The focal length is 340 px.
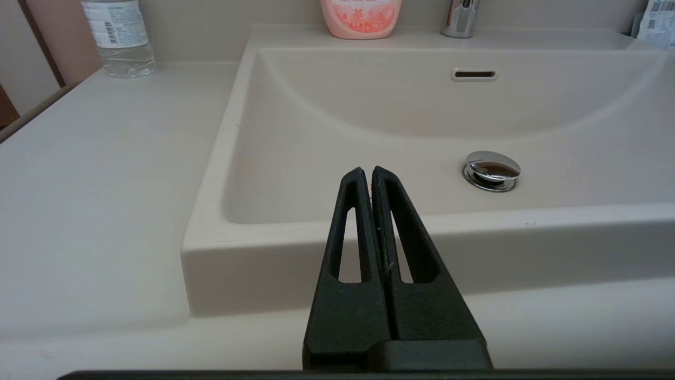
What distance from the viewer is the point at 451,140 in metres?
0.506

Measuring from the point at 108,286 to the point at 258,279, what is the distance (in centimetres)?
11.5

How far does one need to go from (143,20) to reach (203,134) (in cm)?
26.6

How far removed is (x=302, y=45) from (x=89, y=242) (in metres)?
0.333

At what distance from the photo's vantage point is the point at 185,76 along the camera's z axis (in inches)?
19.63

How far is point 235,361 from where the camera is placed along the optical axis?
19.0 centimetres

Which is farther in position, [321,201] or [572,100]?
[572,100]

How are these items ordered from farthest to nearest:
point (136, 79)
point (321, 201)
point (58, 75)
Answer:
point (58, 75) > point (136, 79) > point (321, 201)

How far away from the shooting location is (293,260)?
0.186 meters

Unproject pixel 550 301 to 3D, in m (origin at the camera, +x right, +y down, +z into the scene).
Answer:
(0.141, 0.070, 0.225)

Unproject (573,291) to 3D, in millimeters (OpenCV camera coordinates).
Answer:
(160, 65, 231)

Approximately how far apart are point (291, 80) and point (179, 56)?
0.711ft

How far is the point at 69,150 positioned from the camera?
1.142ft

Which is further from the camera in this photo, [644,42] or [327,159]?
[644,42]

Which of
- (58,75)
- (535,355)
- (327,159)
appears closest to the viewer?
(535,355)

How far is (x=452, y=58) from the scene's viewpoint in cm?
46.4

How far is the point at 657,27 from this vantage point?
22.25 inches

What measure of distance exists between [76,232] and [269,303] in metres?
0.174

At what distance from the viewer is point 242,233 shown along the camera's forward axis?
18.0 cm

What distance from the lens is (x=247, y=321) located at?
206 millimetres

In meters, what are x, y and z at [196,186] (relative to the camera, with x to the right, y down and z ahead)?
(-0.126, -0.008, 0.310)

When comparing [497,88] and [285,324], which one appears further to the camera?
[497,88]

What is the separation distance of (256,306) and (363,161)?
275mm
